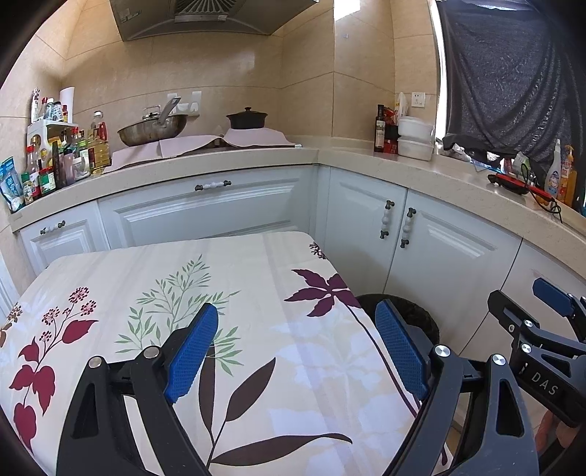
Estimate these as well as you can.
Input: What depth would a depth sensor at the camera report for the floral tablecloth at (256, 293)?
Output: About 33.7 cm from the camera.
Input: Which is further into the scene, the spot at (176, 326) or the spot at (301, 137)?
Output: I think the spot at (301, 137).
Input: As seen in the photo, which lies farther from the camera: the spot at (156, 176) or the spot at (442, 160)?
Output: The spot at (442, 160), by depth.
Input: How far away from the viewer does the spot at (227, 111) sit?
Output: Close to 104.2 cm.
Input: distance the spot at (176, 326) and the floral tablecloth at (256, 293)
Output: Approximately 13.2 cm.
Input: How long would a straight line from the spot at (147, 335) to the spot at (199, 298) be?
Output: ~10.3 cm
Input: If I drew a straight line from the spot at (301, 137) to the spot at (442, 160), how long would it be?
Output: Straight line: 73.1 cm.
